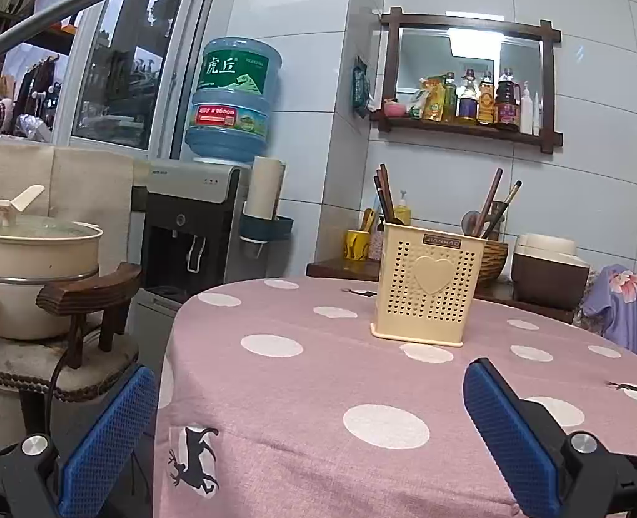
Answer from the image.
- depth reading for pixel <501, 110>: 47.7 inches
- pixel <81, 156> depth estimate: 34.5 inches
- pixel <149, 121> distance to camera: 44.5 inches
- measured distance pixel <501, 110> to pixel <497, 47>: 13.8 inches
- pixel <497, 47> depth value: 50.6 inches
